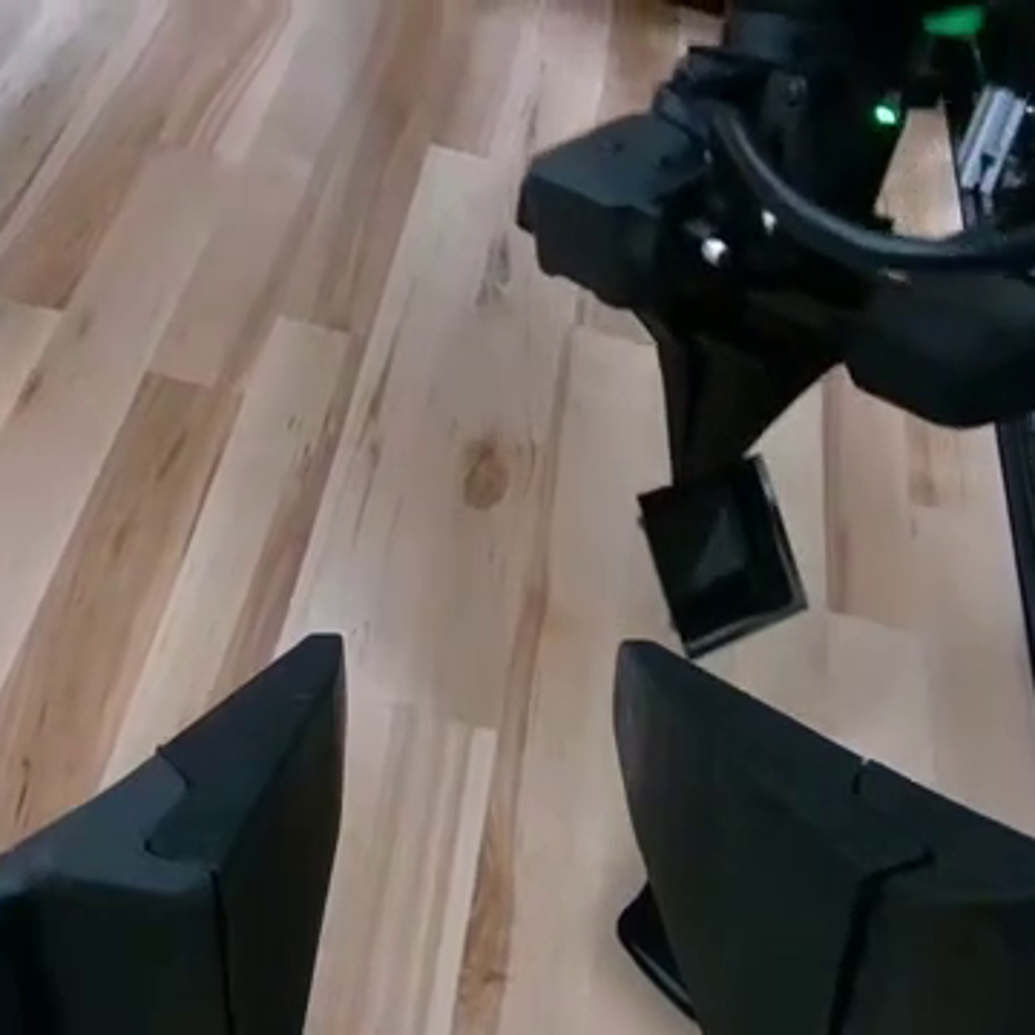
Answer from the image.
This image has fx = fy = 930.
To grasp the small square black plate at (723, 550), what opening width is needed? 4.9 cm
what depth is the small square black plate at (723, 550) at 33.8 cm
